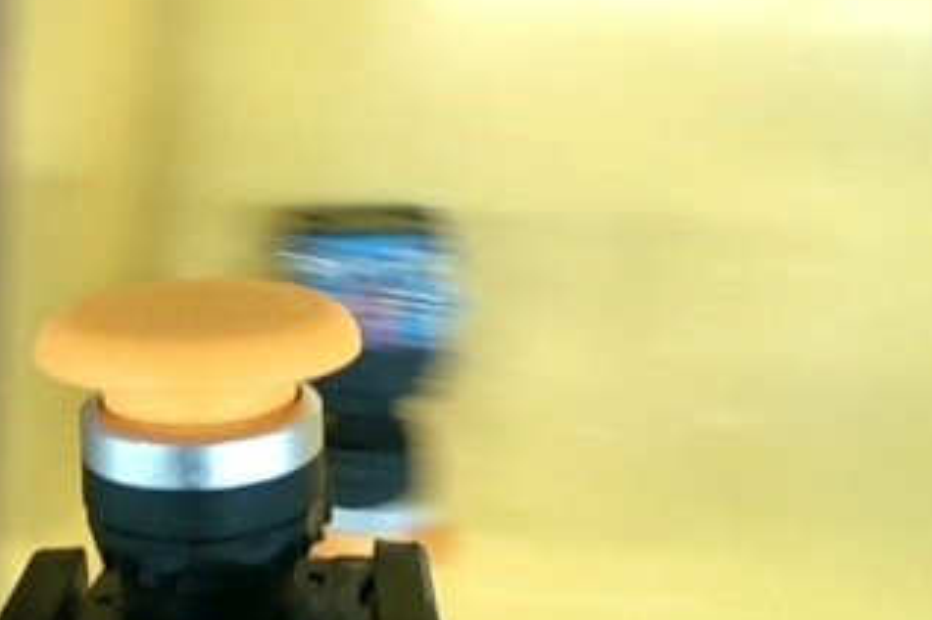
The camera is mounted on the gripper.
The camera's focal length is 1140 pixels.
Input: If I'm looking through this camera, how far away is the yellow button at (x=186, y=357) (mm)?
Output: 132 mm from the camera.
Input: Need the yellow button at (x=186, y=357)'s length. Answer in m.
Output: Around 0.038 m long.
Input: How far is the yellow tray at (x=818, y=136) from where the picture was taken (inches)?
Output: It's about 10.0 in away.
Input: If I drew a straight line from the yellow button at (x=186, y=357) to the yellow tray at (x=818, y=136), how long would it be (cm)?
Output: Around 18.0 cm.
